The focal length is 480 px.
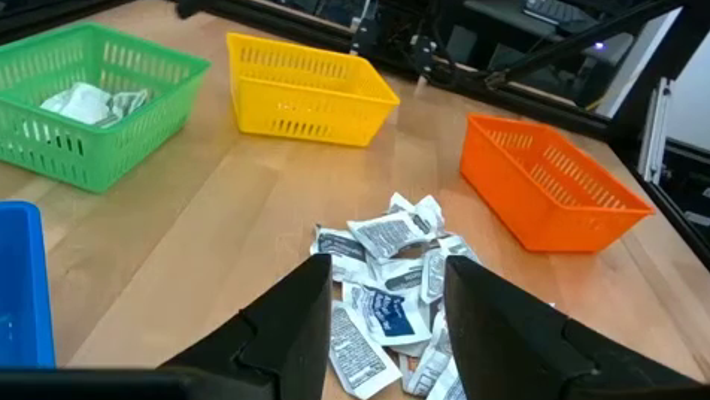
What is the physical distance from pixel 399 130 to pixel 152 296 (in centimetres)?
34.9

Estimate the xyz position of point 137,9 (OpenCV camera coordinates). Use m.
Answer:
(-0.283, -0.247, 0.612)

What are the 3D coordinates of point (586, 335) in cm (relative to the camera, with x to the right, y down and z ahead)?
(3.2, 1.9, 6.9)

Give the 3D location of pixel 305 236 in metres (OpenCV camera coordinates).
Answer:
(-0.035, 0.025, 0.332)

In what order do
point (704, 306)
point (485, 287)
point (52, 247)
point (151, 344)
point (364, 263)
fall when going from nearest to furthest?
point (485, 287)
point (151, 344)
point (52, 247)
point (364, 263)
point (704, 306)

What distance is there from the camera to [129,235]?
0.282m

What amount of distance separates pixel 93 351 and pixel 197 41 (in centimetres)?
46.1

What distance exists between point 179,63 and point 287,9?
40.9 centimetres

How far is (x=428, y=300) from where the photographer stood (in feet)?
0.978

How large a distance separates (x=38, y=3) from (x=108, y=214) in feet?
1.145

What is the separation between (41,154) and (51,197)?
0.028 meters

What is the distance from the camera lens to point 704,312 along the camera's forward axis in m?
0.414

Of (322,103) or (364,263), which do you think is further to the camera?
(322,103)

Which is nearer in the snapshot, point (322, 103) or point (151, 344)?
point (151, 344)

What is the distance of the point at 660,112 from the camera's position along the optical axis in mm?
659

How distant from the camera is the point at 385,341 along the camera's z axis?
261 millimetres

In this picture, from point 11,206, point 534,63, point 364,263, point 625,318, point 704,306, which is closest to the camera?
point 11,206

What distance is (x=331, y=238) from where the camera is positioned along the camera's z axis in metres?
0.335

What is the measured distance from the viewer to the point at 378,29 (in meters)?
0.703

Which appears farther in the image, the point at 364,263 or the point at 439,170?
the point at 439,170

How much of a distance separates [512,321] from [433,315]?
22.4cm

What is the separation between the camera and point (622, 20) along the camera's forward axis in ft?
2.196

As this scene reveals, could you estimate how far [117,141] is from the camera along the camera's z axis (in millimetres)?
289
